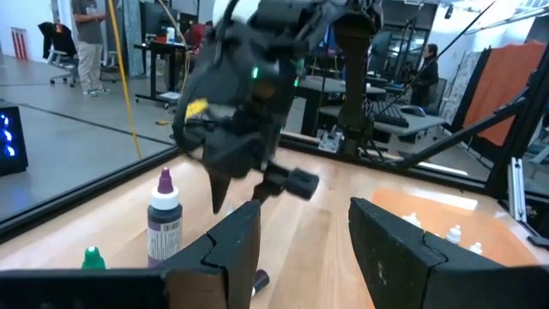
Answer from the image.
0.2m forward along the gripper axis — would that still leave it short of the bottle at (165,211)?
no
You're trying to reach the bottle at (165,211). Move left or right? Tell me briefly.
Going by the photo, left.
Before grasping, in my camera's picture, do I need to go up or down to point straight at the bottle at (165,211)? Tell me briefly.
Down, in its own frame.
